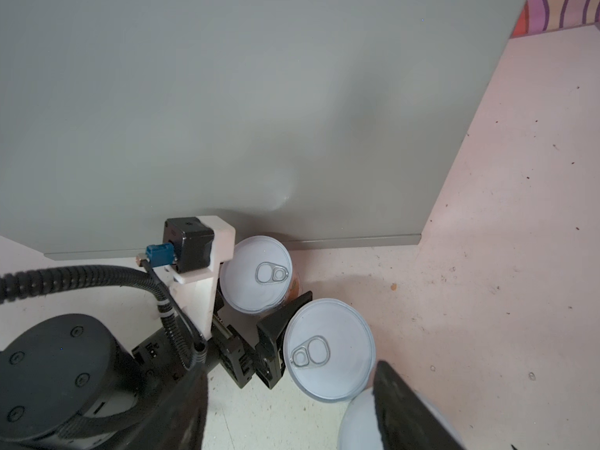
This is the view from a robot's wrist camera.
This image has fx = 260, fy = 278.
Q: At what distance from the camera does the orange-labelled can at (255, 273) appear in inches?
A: 10.3 inches
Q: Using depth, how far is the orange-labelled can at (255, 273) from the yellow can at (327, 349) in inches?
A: 3.8 inches
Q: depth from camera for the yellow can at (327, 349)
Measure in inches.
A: 8.5 inches
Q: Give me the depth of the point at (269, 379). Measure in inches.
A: 9.1 inches
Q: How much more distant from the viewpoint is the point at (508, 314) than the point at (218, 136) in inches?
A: 3.7 inches
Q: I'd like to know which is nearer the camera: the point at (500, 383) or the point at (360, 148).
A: The point at (360, 148)
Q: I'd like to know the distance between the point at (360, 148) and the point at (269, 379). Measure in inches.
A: 7.7 inches
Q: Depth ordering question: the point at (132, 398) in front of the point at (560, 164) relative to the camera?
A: Yes
